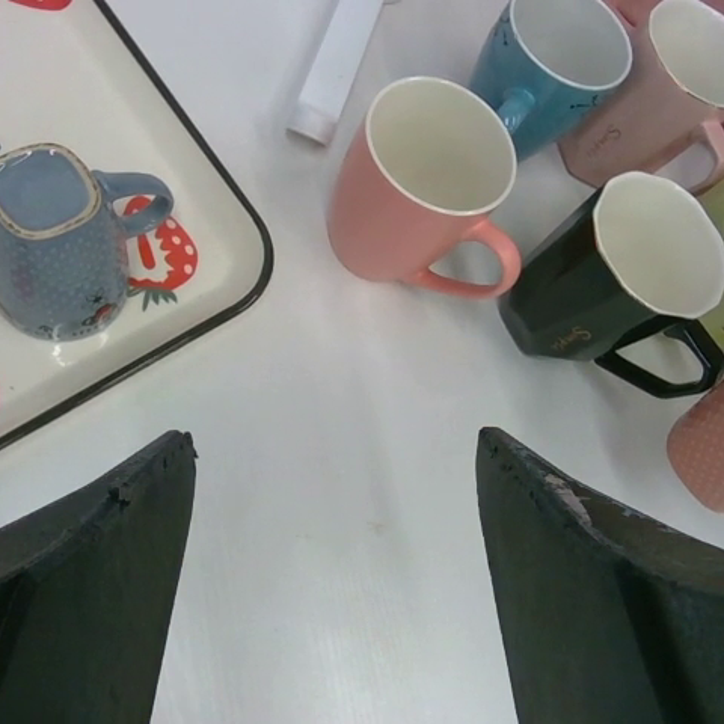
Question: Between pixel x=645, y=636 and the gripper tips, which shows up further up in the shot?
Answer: The gripper tips.

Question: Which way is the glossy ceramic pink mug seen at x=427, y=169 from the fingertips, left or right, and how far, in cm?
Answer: 5.2 cm right.

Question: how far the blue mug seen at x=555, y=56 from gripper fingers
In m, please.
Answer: About 0.352 m.

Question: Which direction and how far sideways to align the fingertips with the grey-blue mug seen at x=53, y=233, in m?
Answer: 0.114 m left.

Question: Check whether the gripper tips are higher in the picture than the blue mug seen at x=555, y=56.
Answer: No.

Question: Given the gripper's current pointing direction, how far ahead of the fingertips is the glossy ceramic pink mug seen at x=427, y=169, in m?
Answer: About 0.240 m.

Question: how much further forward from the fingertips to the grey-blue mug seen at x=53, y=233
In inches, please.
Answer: About 5.0 in.

